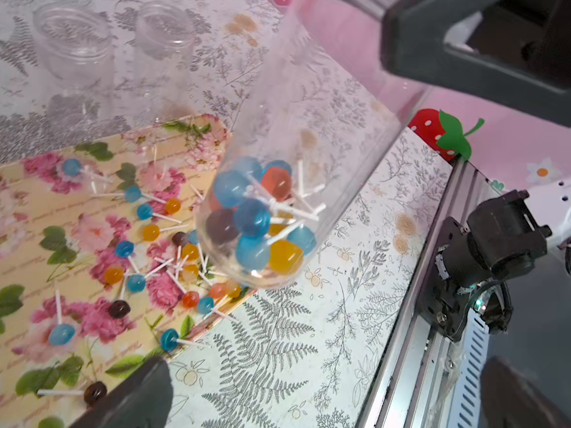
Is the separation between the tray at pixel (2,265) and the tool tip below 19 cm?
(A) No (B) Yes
(A) No
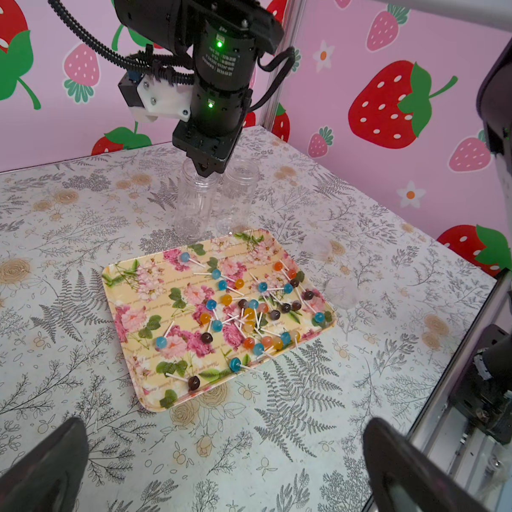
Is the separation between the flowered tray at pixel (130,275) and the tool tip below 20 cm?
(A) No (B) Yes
(A) No
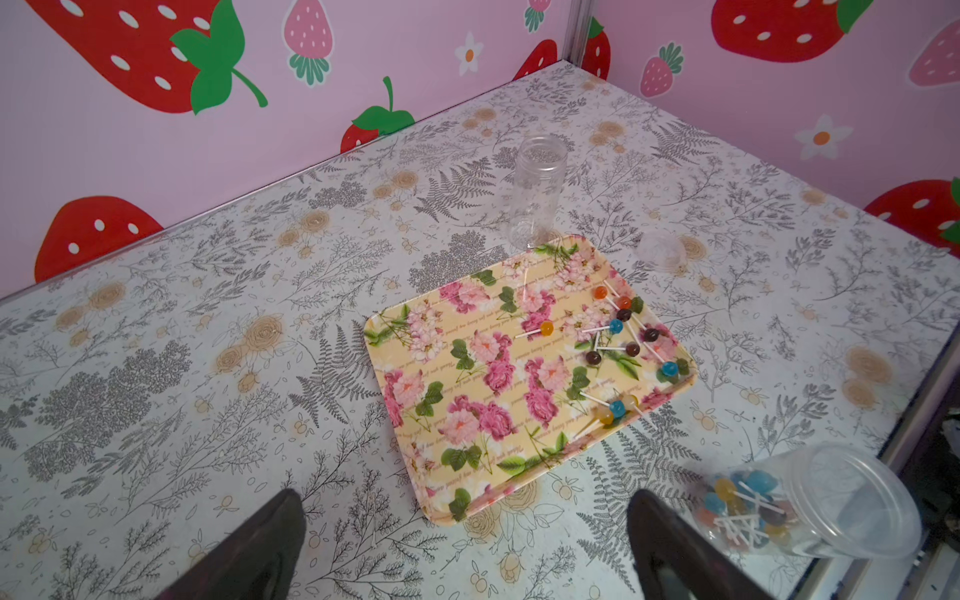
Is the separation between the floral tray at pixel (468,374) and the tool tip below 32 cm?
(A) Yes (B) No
(A) Yes
